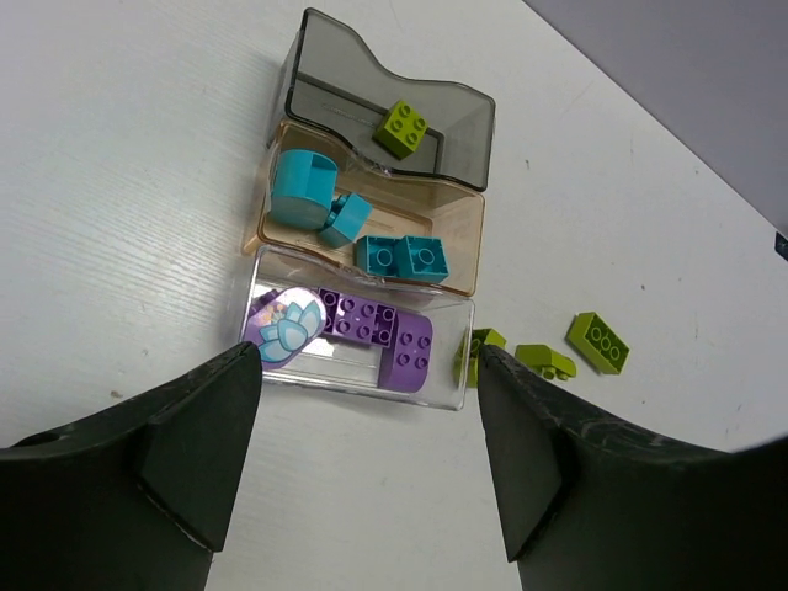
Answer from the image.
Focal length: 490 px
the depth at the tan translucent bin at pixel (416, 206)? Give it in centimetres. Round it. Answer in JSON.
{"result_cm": 40}
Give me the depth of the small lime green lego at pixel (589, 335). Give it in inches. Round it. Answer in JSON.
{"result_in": 19}
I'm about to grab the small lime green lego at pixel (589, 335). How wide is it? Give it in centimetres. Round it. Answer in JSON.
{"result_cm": 4}
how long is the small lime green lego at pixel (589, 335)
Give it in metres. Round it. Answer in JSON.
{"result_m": 0.07}
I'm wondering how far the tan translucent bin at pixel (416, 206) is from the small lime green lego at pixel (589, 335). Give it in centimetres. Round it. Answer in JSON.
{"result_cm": 22}
